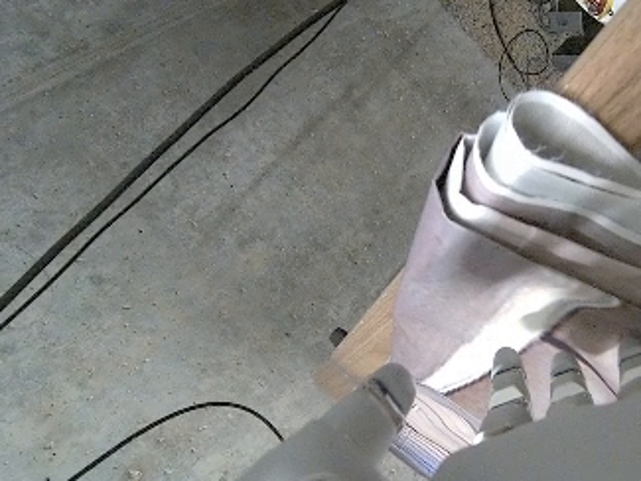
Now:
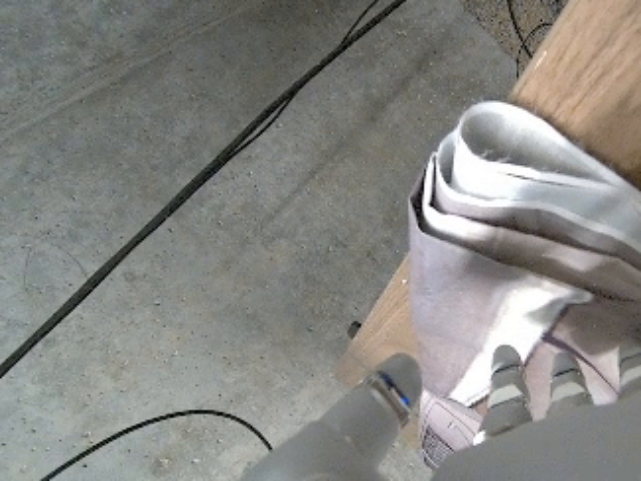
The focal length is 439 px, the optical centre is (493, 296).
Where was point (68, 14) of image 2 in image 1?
[28, 2]
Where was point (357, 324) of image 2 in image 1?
[342, 331]
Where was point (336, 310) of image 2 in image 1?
[316, 314]
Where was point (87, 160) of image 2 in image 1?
[50, 157]
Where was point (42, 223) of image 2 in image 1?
[0, 223]
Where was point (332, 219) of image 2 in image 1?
[311, 222]
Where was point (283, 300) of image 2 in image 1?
[260, 304]
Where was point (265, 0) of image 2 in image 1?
out of view
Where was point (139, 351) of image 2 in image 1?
[107, 358]
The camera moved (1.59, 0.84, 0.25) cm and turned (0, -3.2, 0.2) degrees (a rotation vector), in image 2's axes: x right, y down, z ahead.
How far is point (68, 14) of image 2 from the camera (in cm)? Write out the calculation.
Same point in image 1: (28, 2)
Lens distortion: small, but non-square pixels can throw off triangulation
Estimated depth ≈ 89.6 cm
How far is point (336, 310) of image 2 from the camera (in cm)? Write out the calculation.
Same point in image 1: (316, 314)
Lens distortion: small
With the camera's turn undone = (316, 314) rotated by (0, 3.2, -0.2) degrees = (344, 314)
Disparity in x = 344 - 336 = 8 px, too small to triangulate
Estimated depth ≈ 90.6 cm
